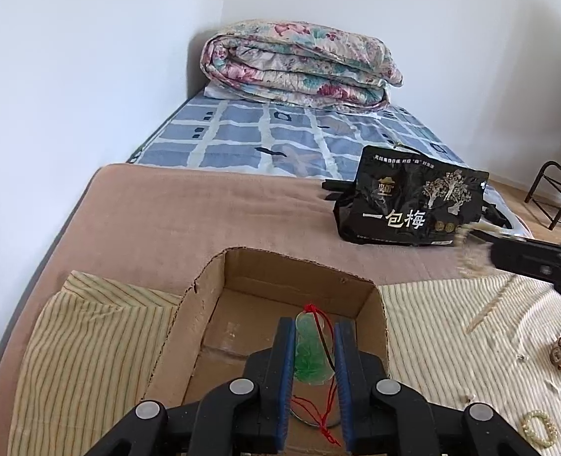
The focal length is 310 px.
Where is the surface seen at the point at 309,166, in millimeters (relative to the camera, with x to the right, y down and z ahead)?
(61, -134, 655)

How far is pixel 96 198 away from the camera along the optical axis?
432 mm

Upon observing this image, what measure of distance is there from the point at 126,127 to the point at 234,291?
0.48m

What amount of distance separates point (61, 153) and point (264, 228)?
33.7cm

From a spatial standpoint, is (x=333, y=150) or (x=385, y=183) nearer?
(x=385, y=183)

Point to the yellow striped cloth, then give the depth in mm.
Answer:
(435, 325), 333 mm

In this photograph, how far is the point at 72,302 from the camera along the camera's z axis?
11.00 inches

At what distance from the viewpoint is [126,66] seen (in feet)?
1.67

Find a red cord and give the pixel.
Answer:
[311,309]

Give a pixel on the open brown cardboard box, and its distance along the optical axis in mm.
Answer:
(376, 335), 260 mm

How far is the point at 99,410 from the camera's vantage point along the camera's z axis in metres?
0.20

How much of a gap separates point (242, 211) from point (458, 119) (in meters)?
1.69

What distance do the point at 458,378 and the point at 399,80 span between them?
1073 millimetres

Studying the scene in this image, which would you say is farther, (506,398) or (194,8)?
(194,8)

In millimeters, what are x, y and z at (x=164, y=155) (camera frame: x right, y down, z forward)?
(-257, -161, 630)

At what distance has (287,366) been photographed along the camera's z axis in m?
0.09

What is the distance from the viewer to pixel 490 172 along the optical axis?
1.76 meters

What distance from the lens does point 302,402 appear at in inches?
9.50

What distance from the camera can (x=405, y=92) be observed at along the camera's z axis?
1.48 m
